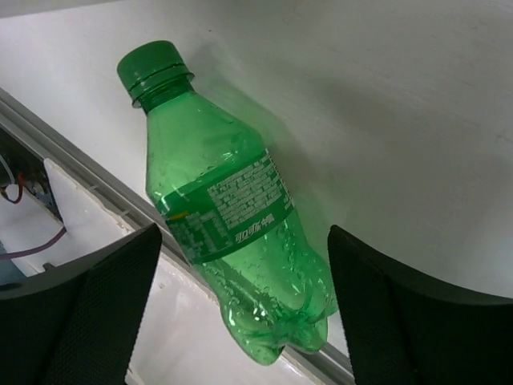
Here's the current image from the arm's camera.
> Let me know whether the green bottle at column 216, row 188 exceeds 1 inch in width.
yep
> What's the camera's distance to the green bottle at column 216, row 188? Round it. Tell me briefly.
Looks like 5 inches.
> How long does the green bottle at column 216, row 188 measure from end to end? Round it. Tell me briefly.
Looks like 6 inches.
